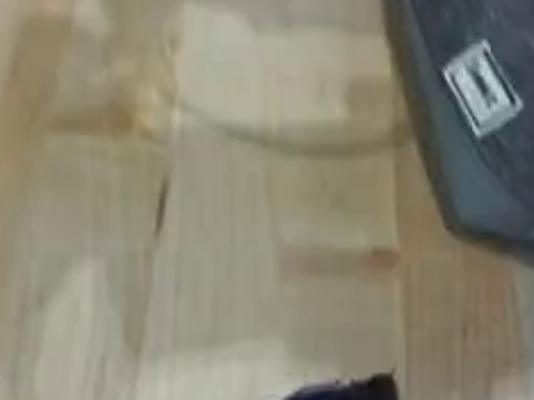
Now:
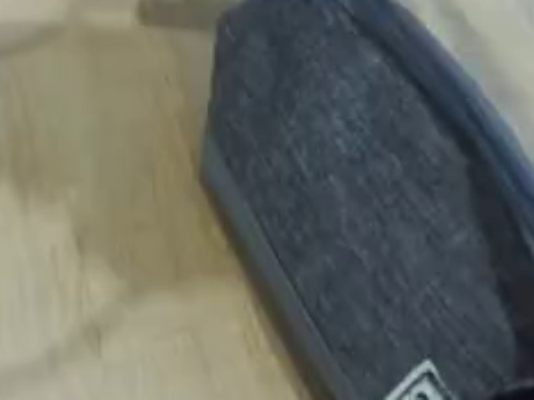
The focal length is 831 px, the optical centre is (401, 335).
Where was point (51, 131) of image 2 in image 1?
out of view
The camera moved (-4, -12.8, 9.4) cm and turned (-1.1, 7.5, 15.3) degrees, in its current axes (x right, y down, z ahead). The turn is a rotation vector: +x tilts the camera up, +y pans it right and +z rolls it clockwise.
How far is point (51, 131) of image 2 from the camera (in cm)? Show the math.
In image 1: out of view, so can't triangulate
Estimated depth ≈ 32.6 cm
